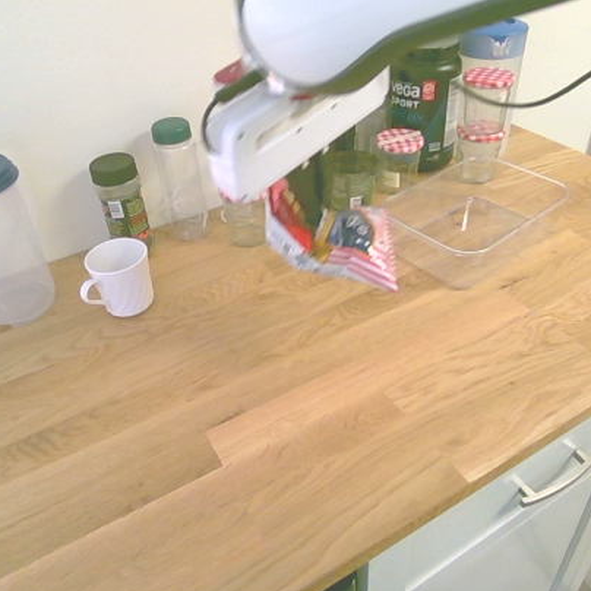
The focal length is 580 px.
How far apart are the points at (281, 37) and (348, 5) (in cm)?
4.2
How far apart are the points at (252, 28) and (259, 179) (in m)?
0.179
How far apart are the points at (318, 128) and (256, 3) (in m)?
0.210
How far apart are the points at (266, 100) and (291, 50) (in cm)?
15.1
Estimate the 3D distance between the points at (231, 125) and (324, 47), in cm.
15.7
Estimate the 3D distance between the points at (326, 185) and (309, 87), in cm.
24.5
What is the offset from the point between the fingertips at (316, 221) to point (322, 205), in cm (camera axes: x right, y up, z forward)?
0.5, 1.4, -2.6
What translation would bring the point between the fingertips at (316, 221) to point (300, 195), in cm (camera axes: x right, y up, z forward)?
-1.8, 2.4, -3.6
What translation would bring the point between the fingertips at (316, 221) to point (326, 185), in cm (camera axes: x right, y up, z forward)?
0.8, 3.4, -3.7
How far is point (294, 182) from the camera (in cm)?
56.8
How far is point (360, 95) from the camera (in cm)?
54.0
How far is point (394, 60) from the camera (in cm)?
31.1
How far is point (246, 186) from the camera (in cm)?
48.9
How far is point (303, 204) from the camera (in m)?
0.591
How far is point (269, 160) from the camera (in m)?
0.494
